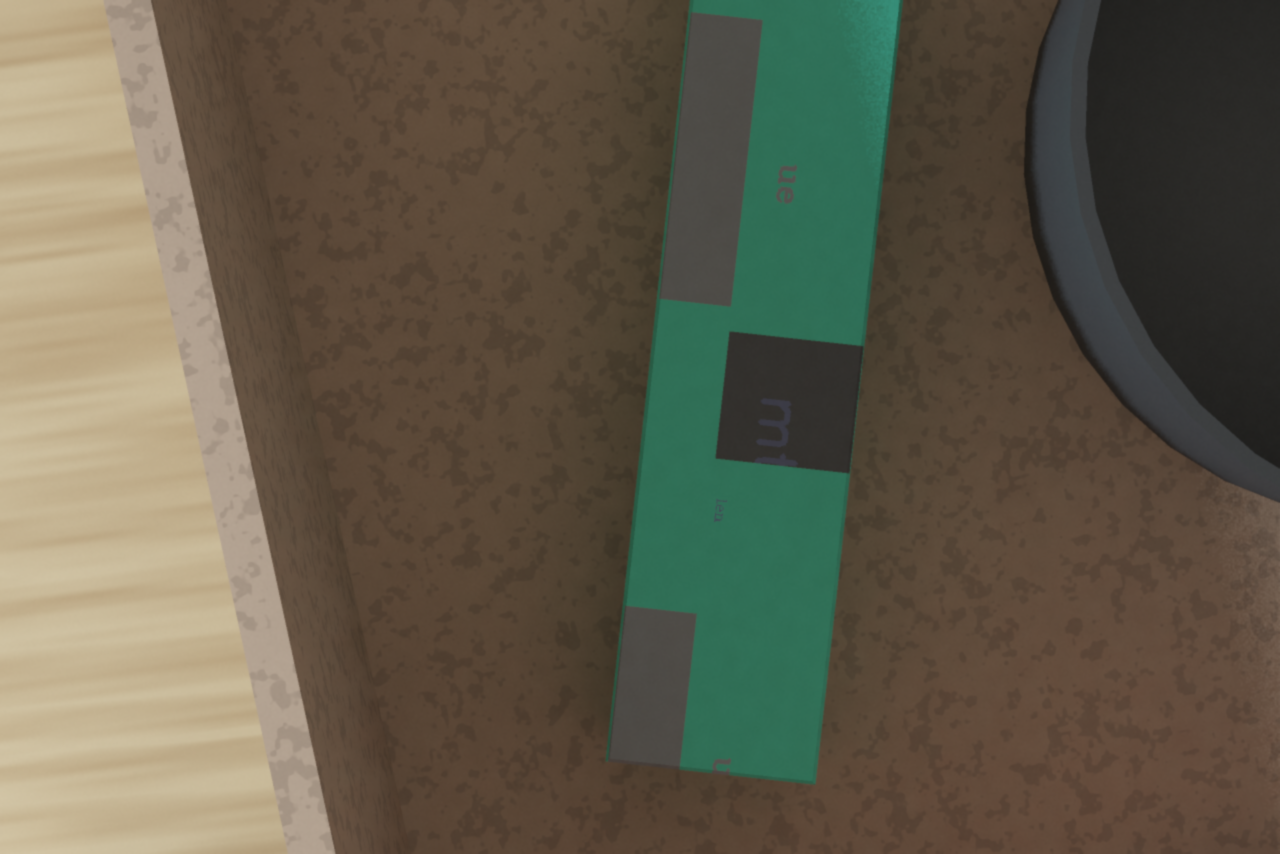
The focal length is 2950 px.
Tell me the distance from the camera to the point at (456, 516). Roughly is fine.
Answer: 67 cm
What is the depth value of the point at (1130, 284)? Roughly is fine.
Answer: 66 cm
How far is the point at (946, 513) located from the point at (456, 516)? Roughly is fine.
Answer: 11 cm
